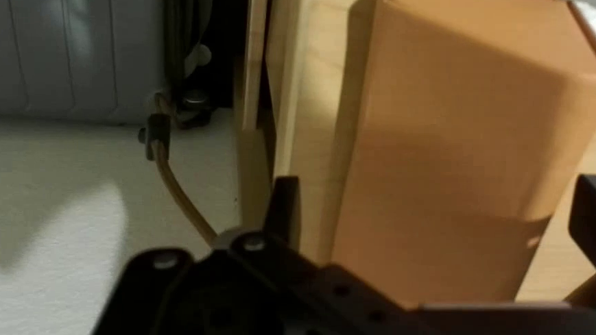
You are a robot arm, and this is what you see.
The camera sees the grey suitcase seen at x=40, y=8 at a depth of sixty-nine centimetres.
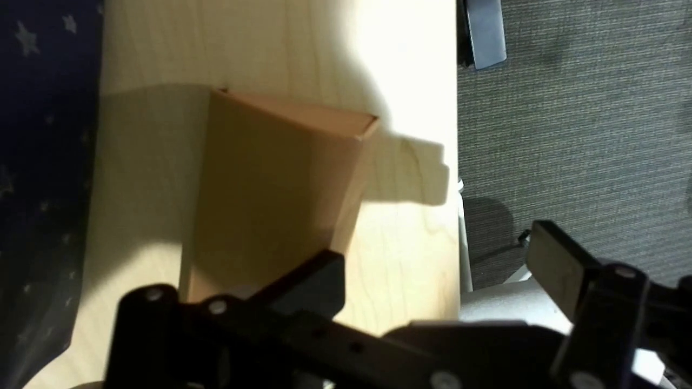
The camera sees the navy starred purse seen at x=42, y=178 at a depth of thirteen centimetres.
